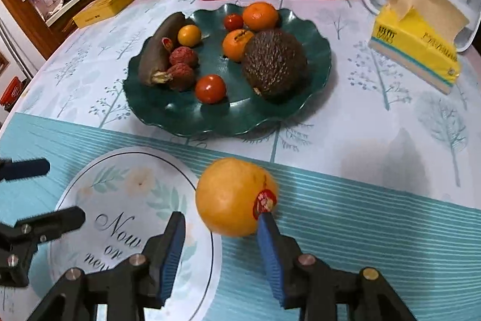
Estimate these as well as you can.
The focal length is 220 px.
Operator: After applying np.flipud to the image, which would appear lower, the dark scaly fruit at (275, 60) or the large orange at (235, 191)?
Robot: The dark scaly fruit
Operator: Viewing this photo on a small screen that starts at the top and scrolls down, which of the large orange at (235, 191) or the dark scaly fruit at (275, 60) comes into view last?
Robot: The large orange
